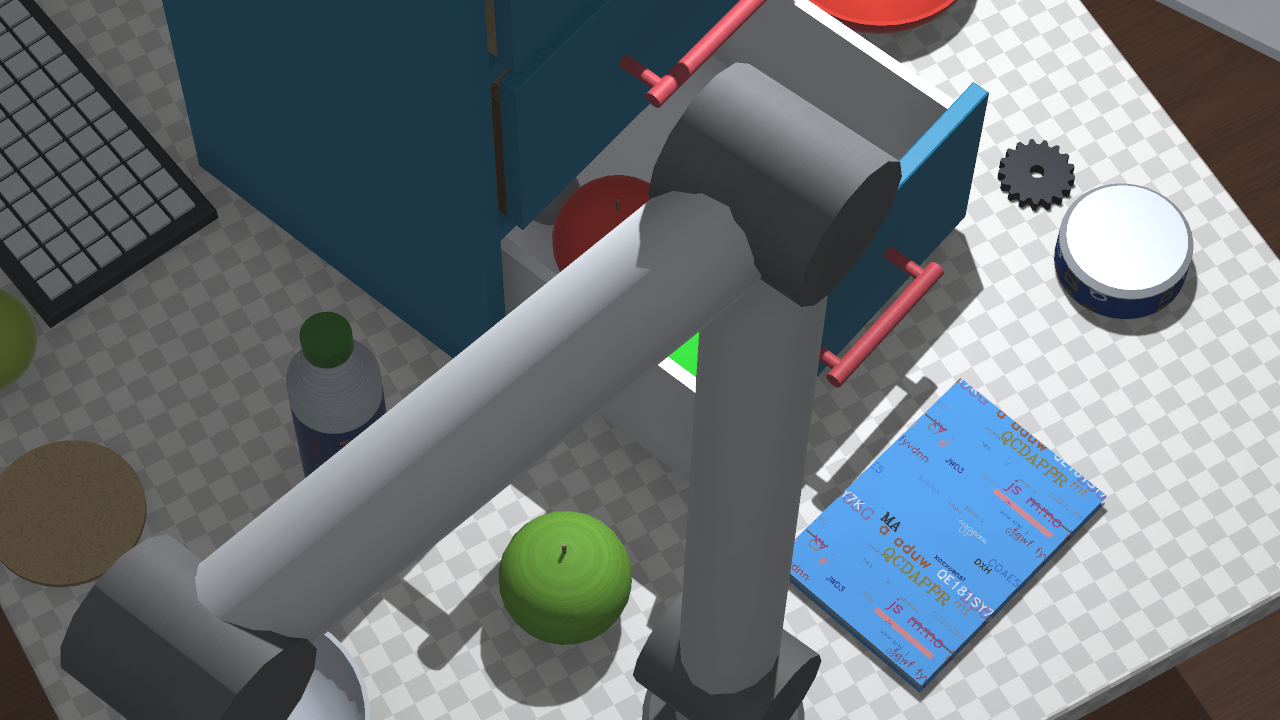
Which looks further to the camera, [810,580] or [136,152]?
[136,152]

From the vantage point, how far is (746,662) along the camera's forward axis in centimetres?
165.7

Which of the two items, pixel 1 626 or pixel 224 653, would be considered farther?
pixel 1 626

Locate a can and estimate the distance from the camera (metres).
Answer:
(1123,251), 1.941 metres

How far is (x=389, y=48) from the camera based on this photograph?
1.665 meters

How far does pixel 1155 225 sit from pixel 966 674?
323 millimetres

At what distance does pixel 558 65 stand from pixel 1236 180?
1506 millimetres

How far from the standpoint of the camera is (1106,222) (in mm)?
1951

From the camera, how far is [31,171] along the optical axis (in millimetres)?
1985

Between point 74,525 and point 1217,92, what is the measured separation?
156.8 cm

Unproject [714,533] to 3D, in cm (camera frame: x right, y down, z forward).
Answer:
(3.7, 8.6, 152.6)

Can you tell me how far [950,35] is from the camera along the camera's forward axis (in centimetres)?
206.0

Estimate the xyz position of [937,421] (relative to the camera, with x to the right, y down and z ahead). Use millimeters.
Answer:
(185, 38, 1909)

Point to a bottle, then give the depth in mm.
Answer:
[331,389], 1770 mm

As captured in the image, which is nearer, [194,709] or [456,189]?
[194,709]

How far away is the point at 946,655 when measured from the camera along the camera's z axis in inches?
72.22

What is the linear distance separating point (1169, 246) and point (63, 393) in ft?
2.304

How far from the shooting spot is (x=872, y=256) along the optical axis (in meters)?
1.856

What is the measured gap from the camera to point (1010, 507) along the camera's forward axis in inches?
74.06
